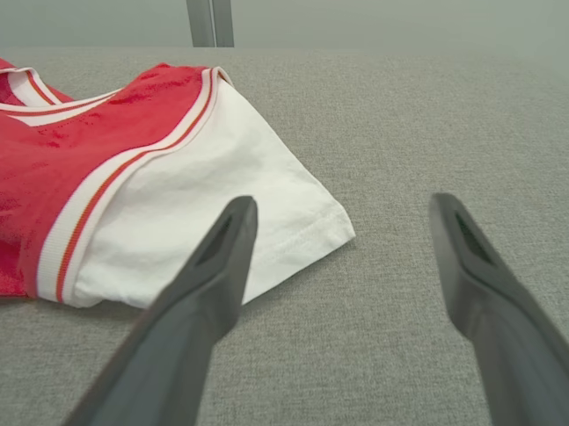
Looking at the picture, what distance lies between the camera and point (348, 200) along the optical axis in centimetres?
26.3

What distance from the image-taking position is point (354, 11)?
64.2 centimetres

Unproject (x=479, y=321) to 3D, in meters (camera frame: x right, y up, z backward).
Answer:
(0.037, -0.021, -0.081)

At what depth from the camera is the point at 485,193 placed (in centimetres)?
26.8

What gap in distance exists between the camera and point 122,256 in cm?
20.6

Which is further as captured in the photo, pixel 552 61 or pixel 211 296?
pixel 552 61

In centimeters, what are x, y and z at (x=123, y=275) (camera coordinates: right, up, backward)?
(-7.3, -2.8, -20.7)

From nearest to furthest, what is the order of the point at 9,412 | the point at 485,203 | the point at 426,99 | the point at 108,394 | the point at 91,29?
the point at 108,394 < the point at 9,412 < the point at 485,203 < the point at 426,99 < the point at 91,29

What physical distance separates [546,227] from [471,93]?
0.541ft

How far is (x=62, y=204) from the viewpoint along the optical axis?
8.02 inches

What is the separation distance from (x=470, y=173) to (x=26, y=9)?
26.99 inches

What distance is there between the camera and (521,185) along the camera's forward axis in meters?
0.276

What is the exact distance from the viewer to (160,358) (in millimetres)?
72

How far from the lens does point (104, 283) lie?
20.5 cm

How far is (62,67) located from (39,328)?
0.278 m

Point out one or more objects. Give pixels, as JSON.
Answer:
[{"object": "white sleeve", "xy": [204, 210]}]

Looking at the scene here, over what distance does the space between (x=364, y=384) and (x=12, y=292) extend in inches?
6.64
